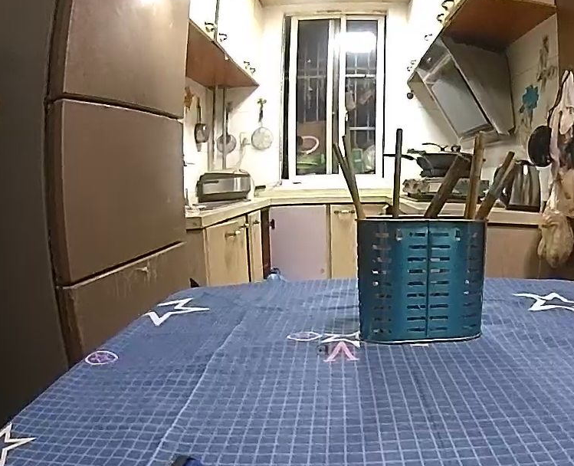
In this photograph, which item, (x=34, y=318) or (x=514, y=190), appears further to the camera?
(x=514, y=190)

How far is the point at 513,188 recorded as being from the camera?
1.719 m

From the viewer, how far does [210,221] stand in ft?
6.003

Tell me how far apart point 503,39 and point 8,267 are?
224.6 cm

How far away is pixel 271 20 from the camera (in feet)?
11.381

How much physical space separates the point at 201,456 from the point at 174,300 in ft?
1.669

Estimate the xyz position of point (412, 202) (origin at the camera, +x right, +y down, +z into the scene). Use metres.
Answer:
(0.601, -0.155, 2.232)

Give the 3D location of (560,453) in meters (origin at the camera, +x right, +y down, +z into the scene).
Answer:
(0.182, 0.147, 0.253)

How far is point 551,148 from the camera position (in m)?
1.406

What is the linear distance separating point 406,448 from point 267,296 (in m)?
0.485

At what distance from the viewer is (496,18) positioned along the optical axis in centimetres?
176.6

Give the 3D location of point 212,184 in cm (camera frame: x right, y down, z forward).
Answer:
(-52.1, -34.5, 324.3)

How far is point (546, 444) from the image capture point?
267 millimetres

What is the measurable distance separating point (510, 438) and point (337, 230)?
9.320 ft

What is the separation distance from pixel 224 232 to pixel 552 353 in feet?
5.494

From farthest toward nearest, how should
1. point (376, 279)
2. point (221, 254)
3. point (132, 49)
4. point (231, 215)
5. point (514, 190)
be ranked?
1. point (231, 215)
2. point (221, 254)
3. point (514, 190)
4. point (132, 49)
5. point (376, 279)

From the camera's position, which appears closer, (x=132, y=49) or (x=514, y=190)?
(x=132, y=49)

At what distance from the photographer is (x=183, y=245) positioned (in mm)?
1331

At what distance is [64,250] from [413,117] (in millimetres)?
3071

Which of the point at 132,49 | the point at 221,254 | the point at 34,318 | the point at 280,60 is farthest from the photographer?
the point at 280,60

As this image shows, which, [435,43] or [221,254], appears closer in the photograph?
[221,254]

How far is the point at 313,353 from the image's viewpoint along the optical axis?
0.491 m

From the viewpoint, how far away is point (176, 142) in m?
1.282
